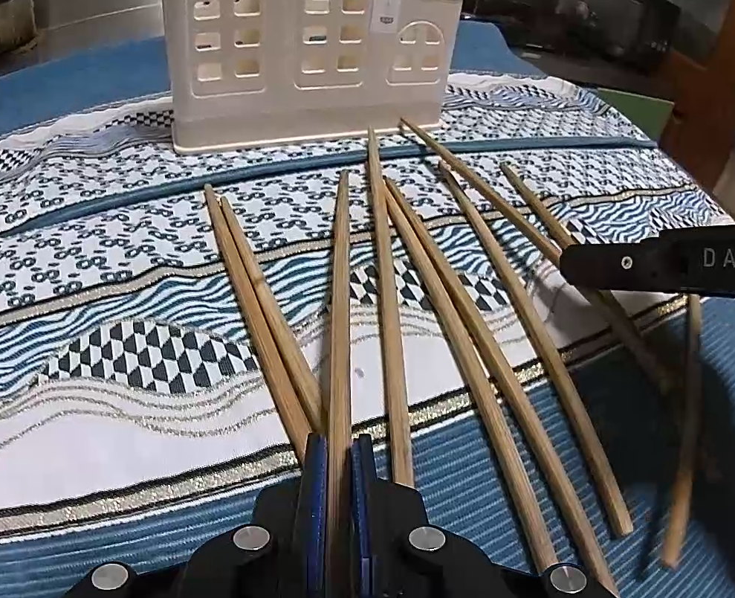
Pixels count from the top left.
The distance from the camera to the blue-and-white patterned cloth located at (39, 328) is 161 millimetres.
The distance from the camera to the surface at (537, 451) is 155 millimetres.
The distance between the lens and the cream plastic utensil holder located at (307, 30) is 231 millimetres.
The depth gap between the surface at (384, 512) and the farther surface at (288, 29) is 141 millimetres.
From the look of it, the surface at (331, 212) is 238 millimetres from the camera.
Measured from the camera, the surface at (247, 329) is 179 millimetres away.
